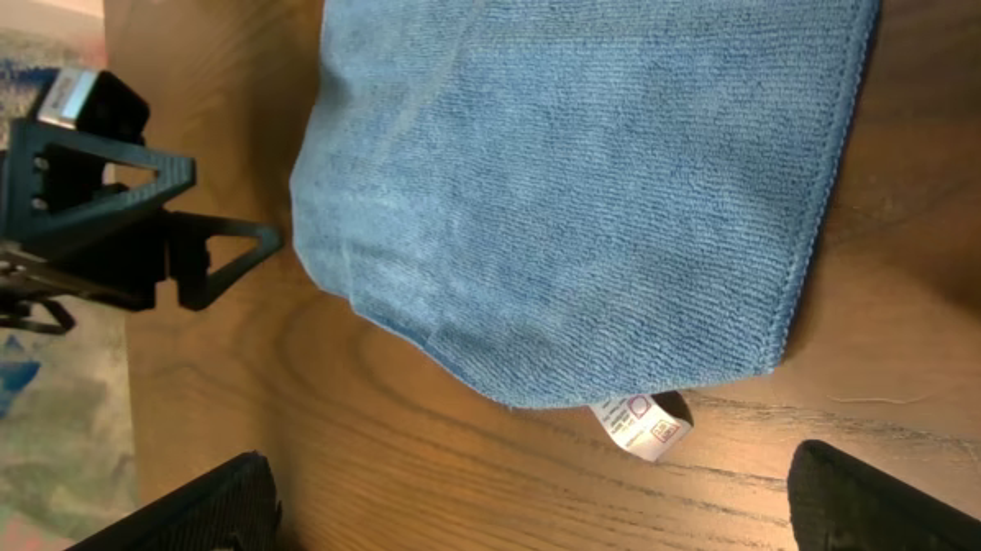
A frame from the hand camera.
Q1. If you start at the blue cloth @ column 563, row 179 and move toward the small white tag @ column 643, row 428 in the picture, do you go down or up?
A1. down

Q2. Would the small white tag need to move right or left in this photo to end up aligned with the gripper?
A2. left

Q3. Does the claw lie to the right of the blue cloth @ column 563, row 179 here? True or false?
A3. False.

